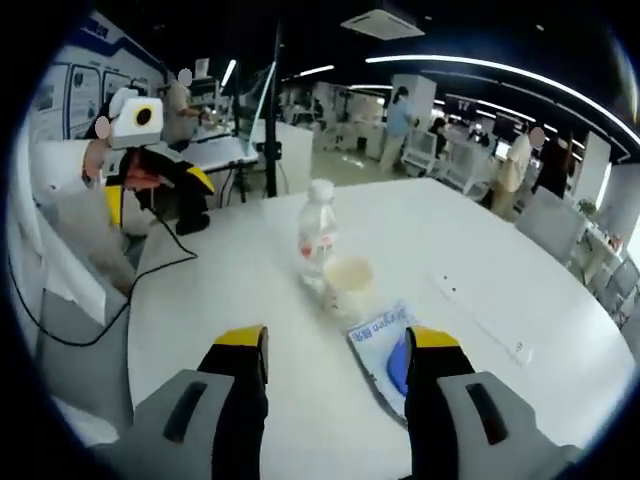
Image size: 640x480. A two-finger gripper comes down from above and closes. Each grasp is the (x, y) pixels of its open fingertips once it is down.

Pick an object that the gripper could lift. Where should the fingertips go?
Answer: [[318, 288], [372, 287]]

